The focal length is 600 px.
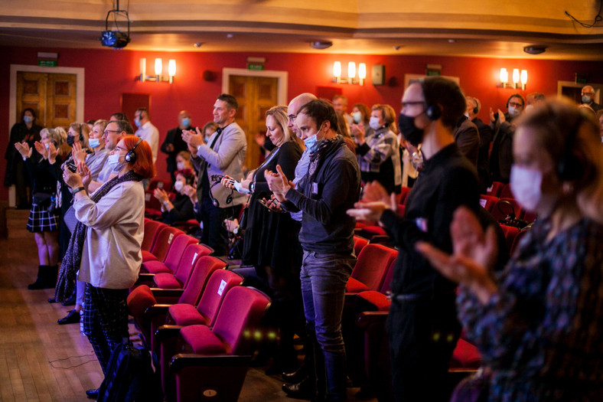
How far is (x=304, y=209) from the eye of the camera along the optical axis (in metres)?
2.70

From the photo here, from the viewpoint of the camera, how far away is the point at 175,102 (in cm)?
1027

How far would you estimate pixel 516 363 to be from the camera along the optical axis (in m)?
1.35

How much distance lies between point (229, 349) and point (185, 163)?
4645 mm

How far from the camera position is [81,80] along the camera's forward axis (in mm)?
9945

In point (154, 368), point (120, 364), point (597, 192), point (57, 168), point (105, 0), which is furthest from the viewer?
point (105, 0)

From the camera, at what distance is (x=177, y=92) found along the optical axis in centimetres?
1026

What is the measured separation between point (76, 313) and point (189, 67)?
632cm

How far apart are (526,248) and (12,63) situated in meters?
10.1

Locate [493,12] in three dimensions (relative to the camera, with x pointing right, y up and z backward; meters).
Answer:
(2.61, 2.56, -8.12)

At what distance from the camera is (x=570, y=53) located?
395 inches

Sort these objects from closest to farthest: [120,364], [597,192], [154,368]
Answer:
[597,192] → [120,364] → [154,368]

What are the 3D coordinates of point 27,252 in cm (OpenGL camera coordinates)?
(-345, -64, -751)

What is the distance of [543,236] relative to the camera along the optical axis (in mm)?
1358

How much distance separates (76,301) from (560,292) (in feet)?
13.2

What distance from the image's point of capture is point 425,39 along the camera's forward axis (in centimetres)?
886

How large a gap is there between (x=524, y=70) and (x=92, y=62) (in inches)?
299

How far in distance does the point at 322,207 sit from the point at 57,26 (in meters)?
6.67

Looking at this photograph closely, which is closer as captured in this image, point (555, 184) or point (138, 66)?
point (555, 184)

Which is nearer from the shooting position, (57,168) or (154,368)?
(154,368)

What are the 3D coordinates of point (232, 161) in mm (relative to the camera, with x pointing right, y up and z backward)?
(-580, 333, -5004)

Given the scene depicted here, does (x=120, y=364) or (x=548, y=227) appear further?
(x=120, y=364)

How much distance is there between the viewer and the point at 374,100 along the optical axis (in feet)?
35.2
